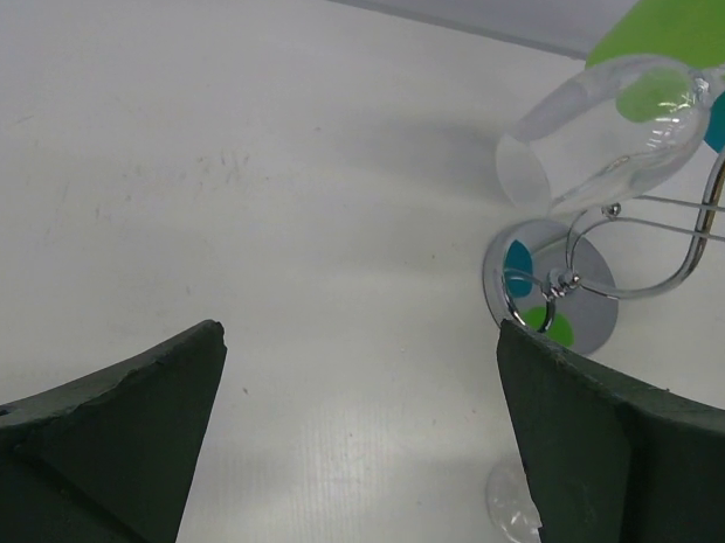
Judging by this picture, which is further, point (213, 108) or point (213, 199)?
point (213, 108)

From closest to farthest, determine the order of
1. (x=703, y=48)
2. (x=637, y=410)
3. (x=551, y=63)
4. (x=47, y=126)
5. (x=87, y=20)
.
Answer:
(x=637, y=410) → (x=703, y=48) → (x=47, y=126) → (x=87, y=20) → (x=551, y=63)

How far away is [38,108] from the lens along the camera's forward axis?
380 mm

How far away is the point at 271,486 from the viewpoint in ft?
1.092

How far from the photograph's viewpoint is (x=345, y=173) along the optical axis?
1.452 feet

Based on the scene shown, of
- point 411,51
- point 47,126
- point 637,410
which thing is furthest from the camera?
point 411,51

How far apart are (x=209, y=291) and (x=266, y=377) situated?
83 millimetres

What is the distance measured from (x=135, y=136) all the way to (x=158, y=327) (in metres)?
0.173

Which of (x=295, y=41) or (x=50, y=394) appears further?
(x=295, y=41)

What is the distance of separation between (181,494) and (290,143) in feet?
1.214

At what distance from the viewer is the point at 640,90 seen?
0.759ft

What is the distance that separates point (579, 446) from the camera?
0.092 m

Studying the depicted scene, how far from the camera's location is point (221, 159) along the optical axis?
411 mm

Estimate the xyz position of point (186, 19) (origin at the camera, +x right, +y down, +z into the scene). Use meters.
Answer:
(-0.175, -0.252, 0.453)

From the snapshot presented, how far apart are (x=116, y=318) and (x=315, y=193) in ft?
0.645

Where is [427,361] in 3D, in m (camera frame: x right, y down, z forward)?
(0.057, 0.079, 0.400)

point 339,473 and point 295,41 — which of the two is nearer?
point 339,473

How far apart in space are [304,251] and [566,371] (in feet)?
1.055

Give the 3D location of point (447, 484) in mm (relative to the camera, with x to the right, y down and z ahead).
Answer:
(69, 173, 369)

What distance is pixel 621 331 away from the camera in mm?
473

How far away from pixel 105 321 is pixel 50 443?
309 mm

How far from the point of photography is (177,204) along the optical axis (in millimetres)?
385

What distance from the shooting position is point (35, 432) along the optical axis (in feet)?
0.209
